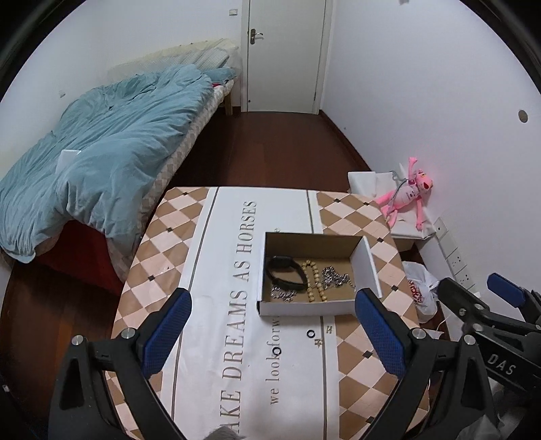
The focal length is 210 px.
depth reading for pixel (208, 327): 294 millimetres
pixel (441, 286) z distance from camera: 114 millimetres
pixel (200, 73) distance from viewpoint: 1185 millimetres
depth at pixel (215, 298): 329 millimetres
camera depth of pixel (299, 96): 2068 millimetres
